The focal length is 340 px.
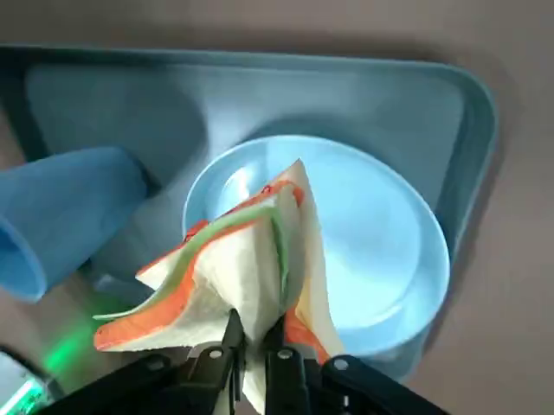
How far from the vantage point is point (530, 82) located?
162mm

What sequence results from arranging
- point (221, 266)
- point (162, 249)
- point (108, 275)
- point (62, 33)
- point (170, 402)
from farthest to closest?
1. point (108, 275)
2. point (162, 249)
3. point (62, 33)
4. point (221, 266)
5. point (170, 402)

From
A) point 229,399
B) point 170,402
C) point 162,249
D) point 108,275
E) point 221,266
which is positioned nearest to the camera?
point 170,402

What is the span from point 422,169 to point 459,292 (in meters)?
0.101

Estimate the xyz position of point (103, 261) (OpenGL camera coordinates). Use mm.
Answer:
(-185, -56, -353)

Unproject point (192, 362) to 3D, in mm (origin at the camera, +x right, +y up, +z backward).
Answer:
(-27, -48, -105)

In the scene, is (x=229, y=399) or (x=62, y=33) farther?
(x=62, y=33)

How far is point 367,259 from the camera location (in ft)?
0.768

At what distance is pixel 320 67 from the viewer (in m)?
0.182

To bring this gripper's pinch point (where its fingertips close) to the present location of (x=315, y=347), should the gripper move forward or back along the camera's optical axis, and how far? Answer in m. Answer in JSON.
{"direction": "back", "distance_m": 0.028}

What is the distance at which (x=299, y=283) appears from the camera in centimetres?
13.3

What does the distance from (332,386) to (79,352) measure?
21.08 inches

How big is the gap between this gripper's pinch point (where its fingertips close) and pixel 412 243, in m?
0.117

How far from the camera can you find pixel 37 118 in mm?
278

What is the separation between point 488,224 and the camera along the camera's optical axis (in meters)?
0.204

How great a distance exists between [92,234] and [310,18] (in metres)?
0.186

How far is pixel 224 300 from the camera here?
5.37 inches

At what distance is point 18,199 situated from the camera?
0.180m

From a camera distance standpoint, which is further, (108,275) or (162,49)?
(108,275)

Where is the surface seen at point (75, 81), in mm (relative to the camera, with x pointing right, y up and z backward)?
(-151, 95, -248)

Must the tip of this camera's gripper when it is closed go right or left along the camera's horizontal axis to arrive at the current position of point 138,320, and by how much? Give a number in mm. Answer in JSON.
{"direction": "left", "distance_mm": 51}

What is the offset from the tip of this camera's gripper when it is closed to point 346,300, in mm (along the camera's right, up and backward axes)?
(62, -16, -103)

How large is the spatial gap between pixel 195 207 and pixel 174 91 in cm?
8.1

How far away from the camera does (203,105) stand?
222 millimetres

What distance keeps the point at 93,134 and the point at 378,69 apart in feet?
0.728

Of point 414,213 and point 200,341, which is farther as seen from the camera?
point 414,213

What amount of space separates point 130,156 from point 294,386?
230 millimetres
